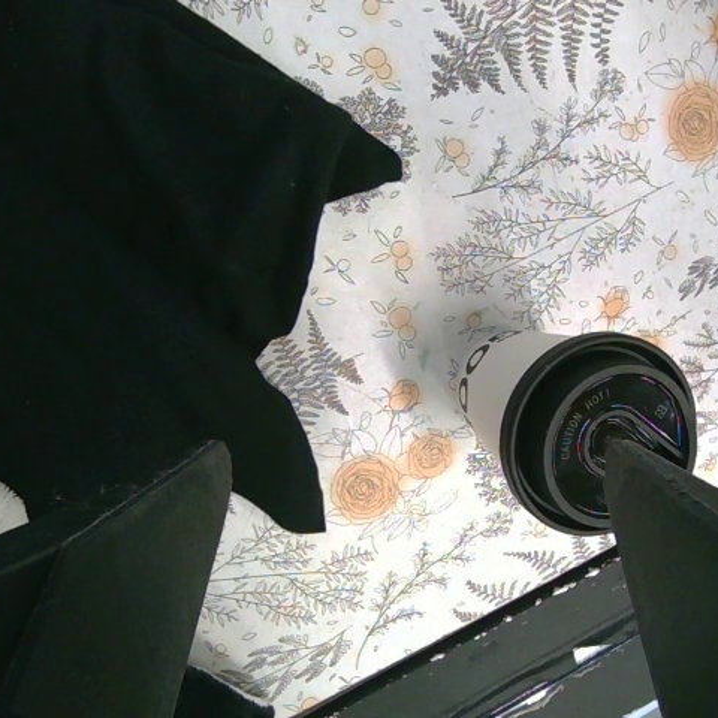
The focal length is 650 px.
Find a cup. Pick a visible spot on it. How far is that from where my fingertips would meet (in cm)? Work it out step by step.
Where the fingertips would meet: at (419, 447), depth: about 14.9 cm
Cup: at (560, 395), depth: about 25.3 cm
Forward = object depth - fingertip depth = 25.3 - 14.9 = 10.4 cm
Right of the fingertips: about 5.4 cm
Down from the fingertips: about -0.7 cm
Straight-line distance = sqrt(forward^2 + right^2 + down^2) = sqrt(10.4^2 + 5.4^2 + (-0.7)^2) = 11.7 cm
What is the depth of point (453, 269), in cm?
35.6
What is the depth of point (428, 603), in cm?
39.2
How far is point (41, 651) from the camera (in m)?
0.075
